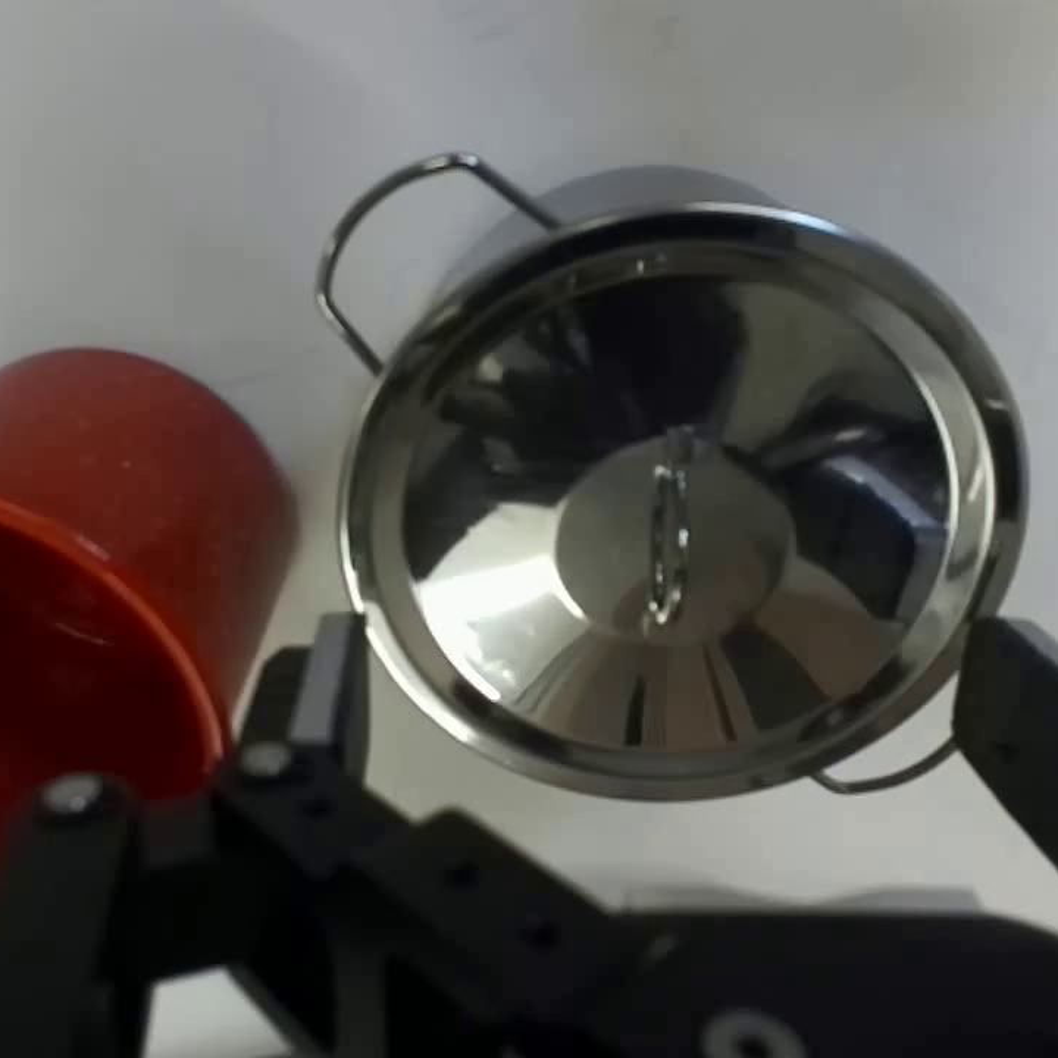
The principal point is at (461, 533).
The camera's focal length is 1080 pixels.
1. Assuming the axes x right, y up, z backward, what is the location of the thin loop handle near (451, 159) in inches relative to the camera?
(-0.1, 2.8, -8.1)
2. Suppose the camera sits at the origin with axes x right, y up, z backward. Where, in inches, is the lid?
(1.3, 0.3, -6.2)
